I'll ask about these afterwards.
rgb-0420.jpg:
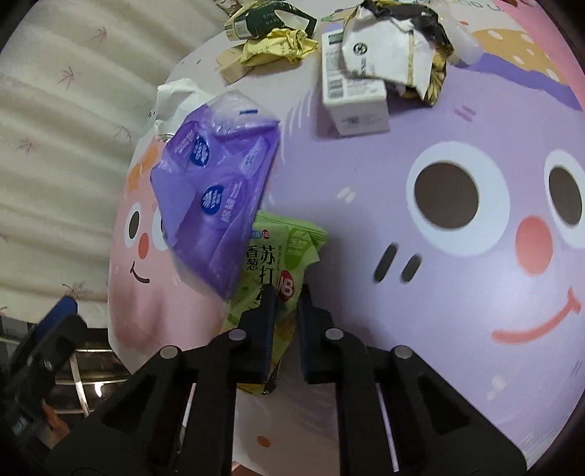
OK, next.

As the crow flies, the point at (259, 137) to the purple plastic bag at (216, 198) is 0.056 m.
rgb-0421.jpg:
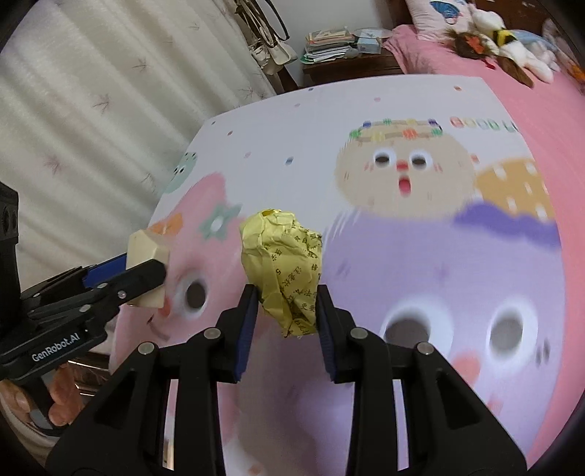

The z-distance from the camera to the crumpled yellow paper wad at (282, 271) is 0.098 m.
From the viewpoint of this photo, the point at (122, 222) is 0.426 m away.
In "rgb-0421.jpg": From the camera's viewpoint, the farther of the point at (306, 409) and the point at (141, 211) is the point at (141, 211).
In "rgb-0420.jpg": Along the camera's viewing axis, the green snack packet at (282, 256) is 0.116 m out.
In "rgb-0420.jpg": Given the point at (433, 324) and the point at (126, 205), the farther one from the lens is the point at (126, 205).
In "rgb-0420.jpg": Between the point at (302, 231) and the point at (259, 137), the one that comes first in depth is the point at (302, 231).
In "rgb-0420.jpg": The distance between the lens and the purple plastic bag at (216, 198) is 0.136 m.
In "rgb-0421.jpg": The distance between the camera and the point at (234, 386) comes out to 0.179 m.
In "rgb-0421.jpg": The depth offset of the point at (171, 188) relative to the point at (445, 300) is 0.274 m.
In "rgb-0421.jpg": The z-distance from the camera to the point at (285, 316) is 0.102 m.
